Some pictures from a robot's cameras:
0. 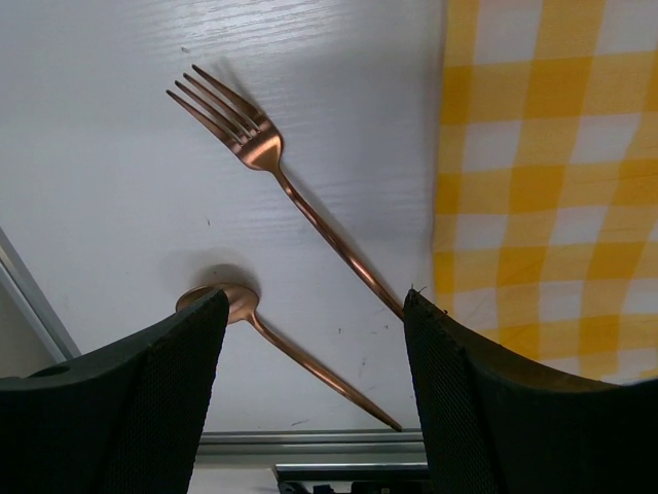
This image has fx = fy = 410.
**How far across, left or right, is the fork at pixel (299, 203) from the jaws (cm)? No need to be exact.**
left 1 cm

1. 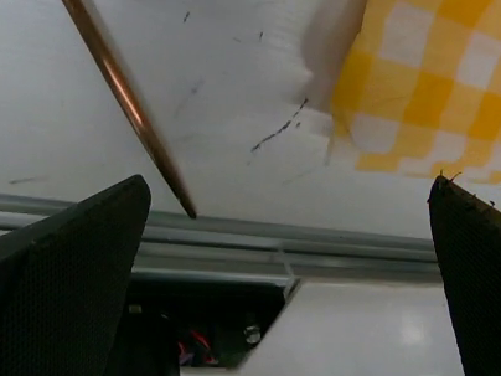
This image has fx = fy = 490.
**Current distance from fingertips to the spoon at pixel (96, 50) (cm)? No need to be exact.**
10 cm

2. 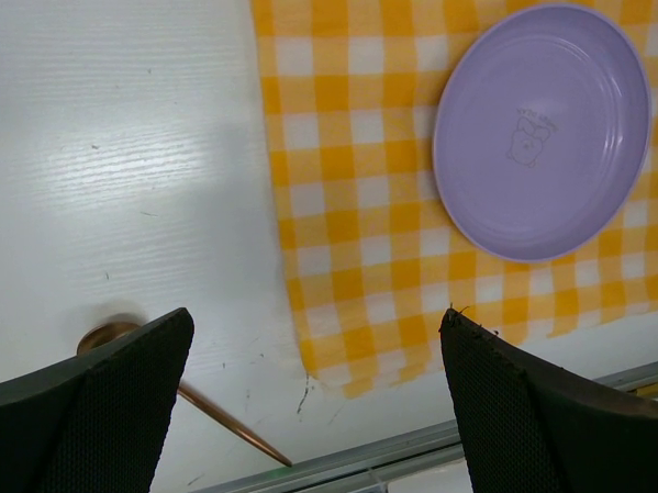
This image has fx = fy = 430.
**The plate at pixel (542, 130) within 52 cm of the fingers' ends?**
yes

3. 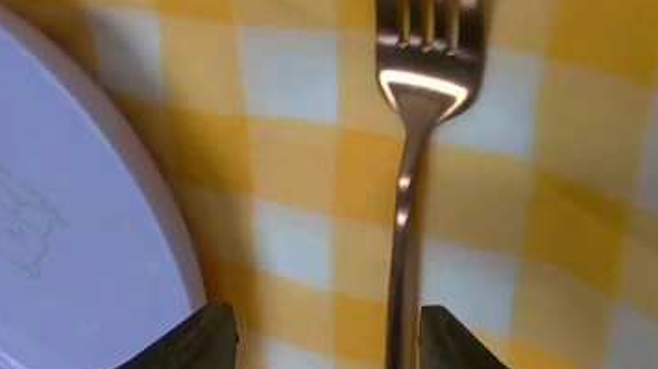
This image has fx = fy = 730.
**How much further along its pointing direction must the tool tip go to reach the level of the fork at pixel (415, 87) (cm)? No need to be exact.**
5 cm

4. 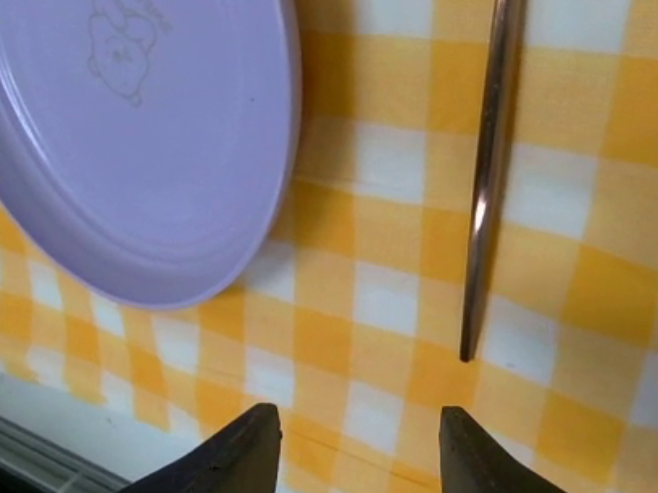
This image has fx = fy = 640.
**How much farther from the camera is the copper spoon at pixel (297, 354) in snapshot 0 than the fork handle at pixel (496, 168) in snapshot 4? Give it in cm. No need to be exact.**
11 cm

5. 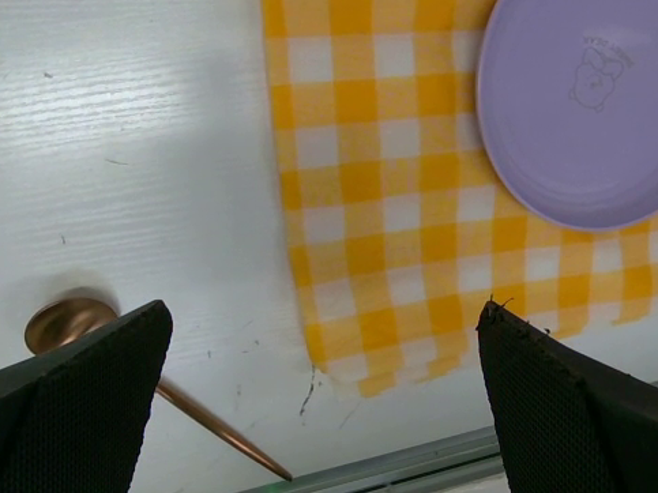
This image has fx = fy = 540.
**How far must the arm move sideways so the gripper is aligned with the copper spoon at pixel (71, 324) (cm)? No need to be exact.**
left 15 cm

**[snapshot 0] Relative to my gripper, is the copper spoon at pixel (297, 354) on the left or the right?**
left

